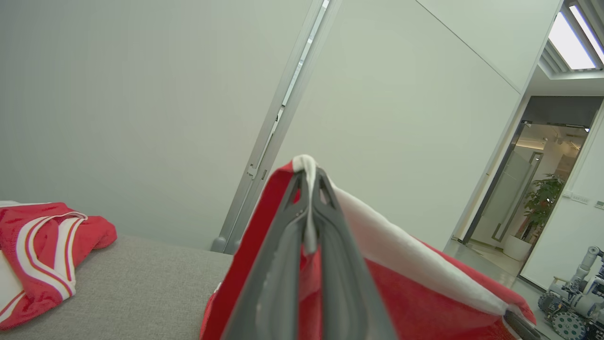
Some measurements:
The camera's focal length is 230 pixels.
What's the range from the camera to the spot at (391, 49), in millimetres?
795 millimetres from the camera.

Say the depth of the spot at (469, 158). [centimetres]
I'd estimate 101.7 centimetres.

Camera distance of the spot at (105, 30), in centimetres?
About 55.3 centimetres from the camera.

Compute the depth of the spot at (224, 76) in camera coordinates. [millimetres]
Depth: 658 millimetres.

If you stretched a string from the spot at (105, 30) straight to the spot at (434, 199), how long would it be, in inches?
approx 50.0 inches

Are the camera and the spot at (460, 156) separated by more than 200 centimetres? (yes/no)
no

